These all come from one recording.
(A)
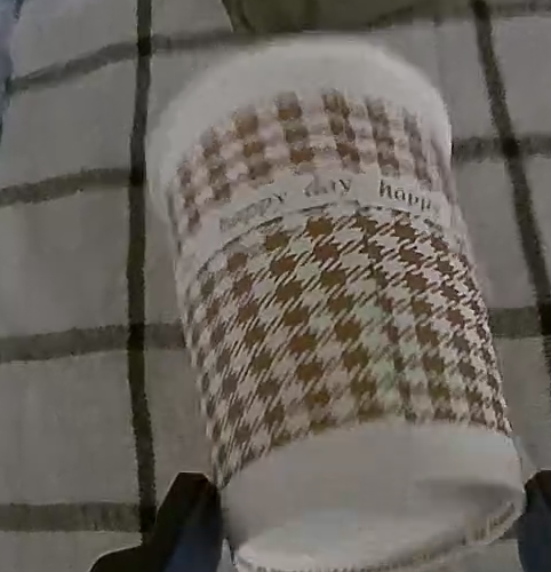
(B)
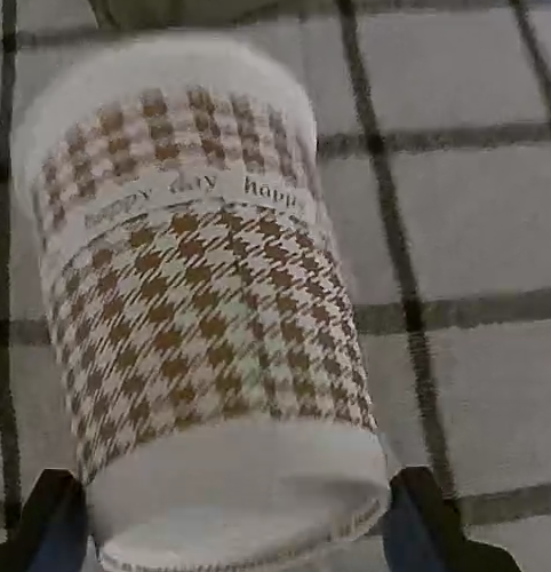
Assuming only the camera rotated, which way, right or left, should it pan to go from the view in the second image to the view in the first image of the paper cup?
Left
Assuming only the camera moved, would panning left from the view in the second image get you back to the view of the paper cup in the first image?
Yes
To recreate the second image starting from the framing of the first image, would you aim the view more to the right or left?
Right
